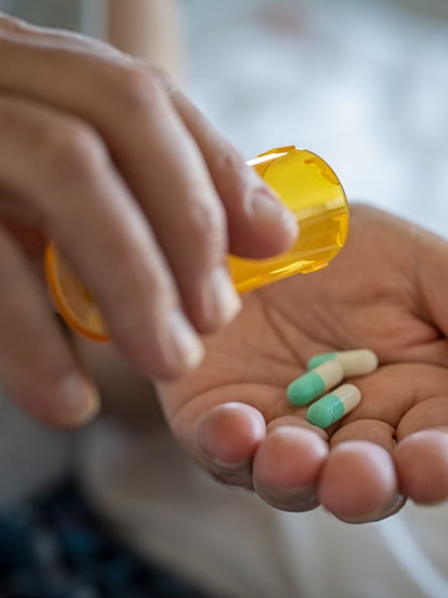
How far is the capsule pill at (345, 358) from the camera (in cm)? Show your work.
Edge pixels: (307, 367), (378, 361)
Actual size ≈ 2.1 cm
Size in pixels = sqrt((378 - 307)^2 + (367 - 361)^2) = 71 px
Focal length ≈ 980 px
Depth = focal length * actual size / size in pixels = 980 * 2.1 / 71 = 29.0 cm
